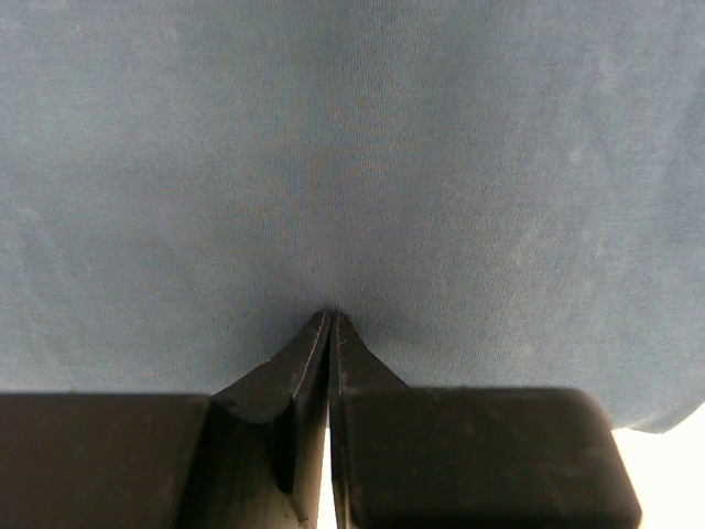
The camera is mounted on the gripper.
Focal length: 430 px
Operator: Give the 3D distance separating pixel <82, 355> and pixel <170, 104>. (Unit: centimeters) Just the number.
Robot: 10.2
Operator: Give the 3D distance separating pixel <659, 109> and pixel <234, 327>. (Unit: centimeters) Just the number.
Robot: 15.4
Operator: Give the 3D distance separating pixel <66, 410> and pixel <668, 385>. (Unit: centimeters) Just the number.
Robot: 19.0
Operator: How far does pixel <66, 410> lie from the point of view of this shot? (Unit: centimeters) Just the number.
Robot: 3.4
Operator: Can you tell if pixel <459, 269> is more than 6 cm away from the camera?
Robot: Yep.
